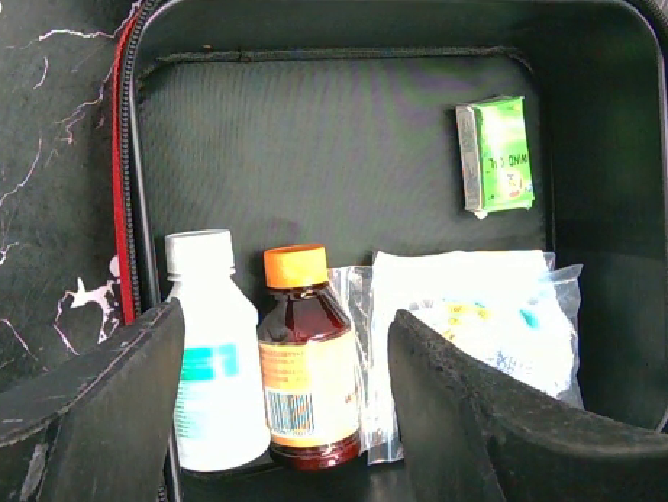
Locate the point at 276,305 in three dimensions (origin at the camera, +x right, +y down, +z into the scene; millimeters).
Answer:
(-27, 25, 259)

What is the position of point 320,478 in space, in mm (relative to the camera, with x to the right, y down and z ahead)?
(-7, 109, 274)

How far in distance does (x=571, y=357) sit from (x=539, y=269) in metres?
0.049

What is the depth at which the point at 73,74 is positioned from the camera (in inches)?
9.80

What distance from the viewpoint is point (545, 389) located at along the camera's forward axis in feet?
0.973

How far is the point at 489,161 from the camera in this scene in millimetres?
301

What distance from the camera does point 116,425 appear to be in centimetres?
9.3

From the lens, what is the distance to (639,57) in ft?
0.909

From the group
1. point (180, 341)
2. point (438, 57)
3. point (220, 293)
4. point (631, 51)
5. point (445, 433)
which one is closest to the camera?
point (445, 433)

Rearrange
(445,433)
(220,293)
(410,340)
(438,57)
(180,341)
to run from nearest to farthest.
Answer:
1. (445,433)
2. (410,340)
3. (180,341)
4. (220,293)
5. (438,57)

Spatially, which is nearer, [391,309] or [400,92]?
[391,309]

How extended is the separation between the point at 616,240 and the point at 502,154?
7.5 cm

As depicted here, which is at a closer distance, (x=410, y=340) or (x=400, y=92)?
(x=410, y=340)

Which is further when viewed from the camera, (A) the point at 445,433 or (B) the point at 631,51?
(B) the point at 631,51

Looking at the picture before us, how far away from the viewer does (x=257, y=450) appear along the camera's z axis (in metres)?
0.247

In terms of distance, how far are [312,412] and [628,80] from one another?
22.1 centimetres

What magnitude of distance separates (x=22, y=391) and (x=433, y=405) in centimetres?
6.9

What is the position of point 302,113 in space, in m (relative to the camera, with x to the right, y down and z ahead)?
(-0.016, -0.069, 0.285)

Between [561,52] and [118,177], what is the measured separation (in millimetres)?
243

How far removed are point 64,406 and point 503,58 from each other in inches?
12.27

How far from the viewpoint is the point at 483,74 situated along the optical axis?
32.3cm

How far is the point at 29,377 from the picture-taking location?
9.84 inches

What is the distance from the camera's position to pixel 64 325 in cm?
25.5
